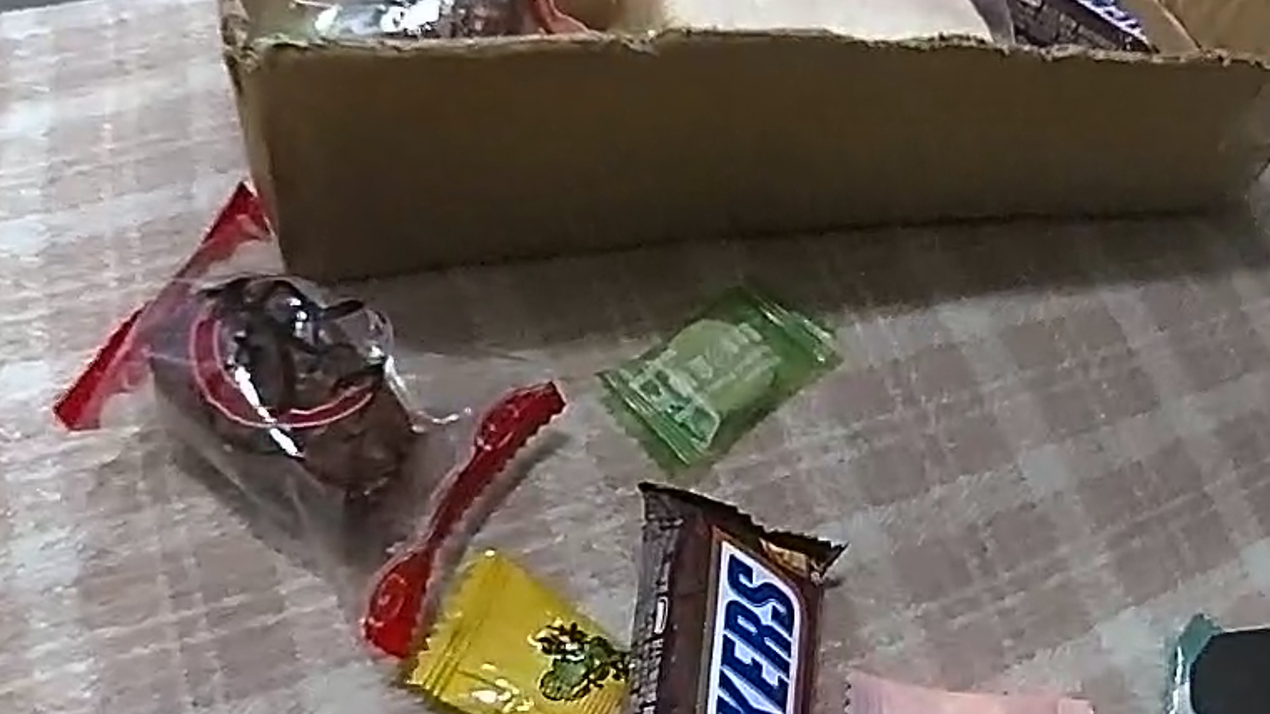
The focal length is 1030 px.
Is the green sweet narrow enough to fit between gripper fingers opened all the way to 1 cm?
No.

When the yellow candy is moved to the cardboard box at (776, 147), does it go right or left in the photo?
Right.

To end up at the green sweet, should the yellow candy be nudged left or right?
Right.

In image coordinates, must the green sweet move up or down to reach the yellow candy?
Down.

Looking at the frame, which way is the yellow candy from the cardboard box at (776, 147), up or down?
Down.

